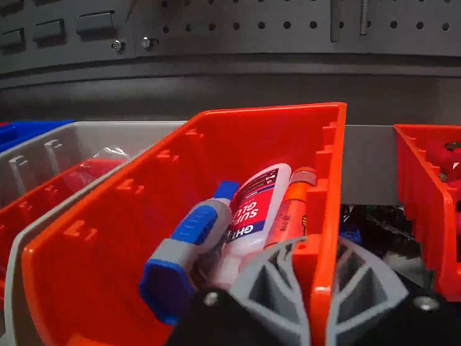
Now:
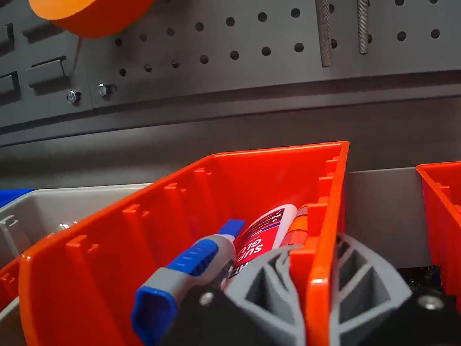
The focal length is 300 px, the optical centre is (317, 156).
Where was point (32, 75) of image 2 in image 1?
[80, 24]
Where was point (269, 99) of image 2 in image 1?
[285, 63]
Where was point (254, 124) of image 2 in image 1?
[265, 86]
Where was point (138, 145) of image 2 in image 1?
[160, 96]
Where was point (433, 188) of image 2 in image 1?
[403, 137]
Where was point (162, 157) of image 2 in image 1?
[182, 108]
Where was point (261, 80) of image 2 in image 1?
[281, 48]
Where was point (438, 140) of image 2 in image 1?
[418, 115]
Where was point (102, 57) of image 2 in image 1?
[149, 14]
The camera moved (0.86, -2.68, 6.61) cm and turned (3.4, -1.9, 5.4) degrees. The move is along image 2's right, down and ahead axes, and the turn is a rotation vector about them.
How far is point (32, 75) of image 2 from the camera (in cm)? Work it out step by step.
Match in image 1: (80, 24)
Lens distortion: too large to triangulate
Depth by eye ≈ 24.0 cm
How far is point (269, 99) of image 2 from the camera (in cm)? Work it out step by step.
Match in image 1: (285, 63)
Lens distortion: small
Without the rotation = (285, 63) rotated by (-3.4, 1.9, -5.4) degrees = (288, 85)
Shift in x = 288 - 269 = 19 px
Pixels from centre = 288 - 317 = -29 px
Depth = (focal length * move right - pixels from centre * move ahead) / shift = (300 * 0.86 - (-29) * 6.61) / 19 = (258 - (-191.69)) / 19 = 449.69 / 19 = 23.7 cm
